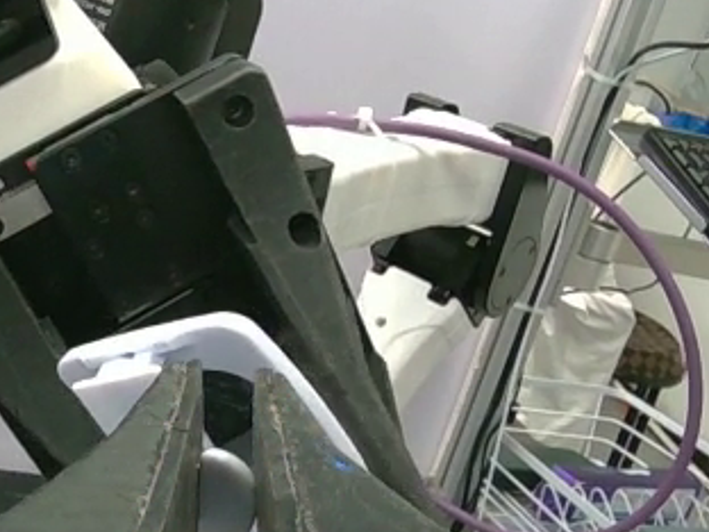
For the point at column 621, row 303 versus the point at column 482, row 419, the deeper object is the point at column 621, row 303.
From the lens, the point at column 389, row 519 is about 84 mm away.
The point at column 448, row 387 lies at roughly 843 mm from the camera.
From where the picture was taken, the point at column 176, row 394 is about 122 mm away.
